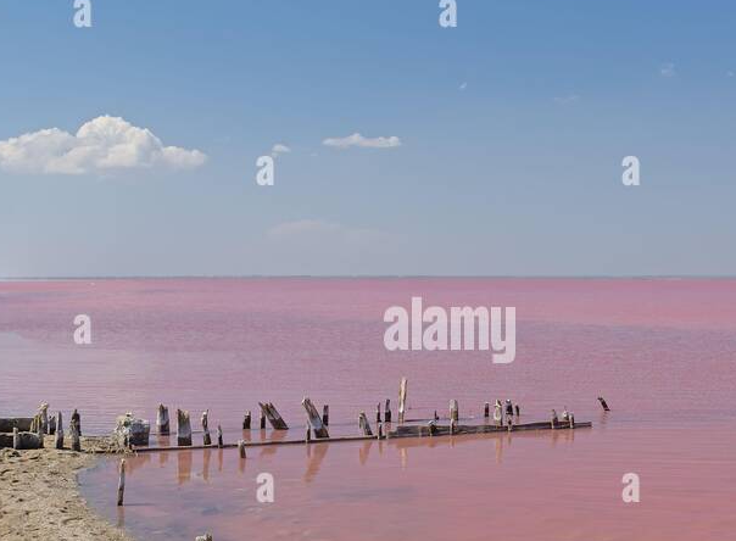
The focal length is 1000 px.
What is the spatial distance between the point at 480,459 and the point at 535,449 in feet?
7.97

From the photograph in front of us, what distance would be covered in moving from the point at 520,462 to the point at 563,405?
40.1 ft

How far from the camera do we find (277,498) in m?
22.7

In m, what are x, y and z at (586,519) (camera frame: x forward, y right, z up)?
(20.23, 4.55, -5.18)

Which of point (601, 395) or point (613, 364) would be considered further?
point (613, 364)

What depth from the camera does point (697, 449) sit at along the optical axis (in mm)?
28606

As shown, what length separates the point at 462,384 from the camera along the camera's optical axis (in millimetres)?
46057

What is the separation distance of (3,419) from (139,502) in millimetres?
6922

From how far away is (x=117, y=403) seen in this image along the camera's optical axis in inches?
1505

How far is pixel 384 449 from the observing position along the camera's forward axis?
2961 cm

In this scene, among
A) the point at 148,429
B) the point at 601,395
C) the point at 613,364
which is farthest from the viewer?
the point at 613,364

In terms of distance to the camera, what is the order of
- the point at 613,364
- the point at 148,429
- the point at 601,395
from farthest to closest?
the point at 613,364
the point at 601,395
the point at 148,429

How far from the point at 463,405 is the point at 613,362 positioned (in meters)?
19.8

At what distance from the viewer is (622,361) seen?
2245 inches

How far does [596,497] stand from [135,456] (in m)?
12.3

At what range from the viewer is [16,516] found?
1966 cm

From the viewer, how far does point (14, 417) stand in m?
31.4

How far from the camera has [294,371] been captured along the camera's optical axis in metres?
51.1

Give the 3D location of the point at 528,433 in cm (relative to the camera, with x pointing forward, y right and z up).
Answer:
(3206, 522, -529)

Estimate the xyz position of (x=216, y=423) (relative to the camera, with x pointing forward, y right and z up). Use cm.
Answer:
(3375, -505, -515)

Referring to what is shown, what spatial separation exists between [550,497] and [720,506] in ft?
12.5

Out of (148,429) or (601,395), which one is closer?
(148,429)
